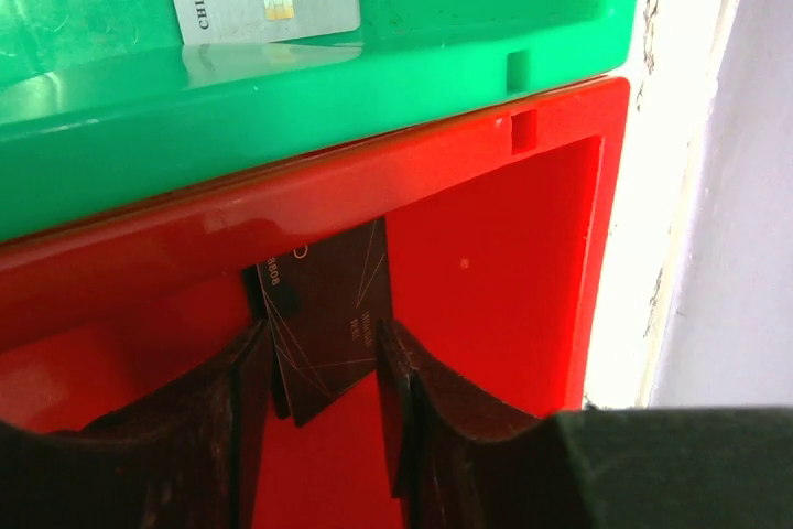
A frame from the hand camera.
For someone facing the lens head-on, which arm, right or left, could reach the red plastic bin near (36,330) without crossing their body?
right
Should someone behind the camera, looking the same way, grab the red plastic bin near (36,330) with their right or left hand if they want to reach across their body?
right
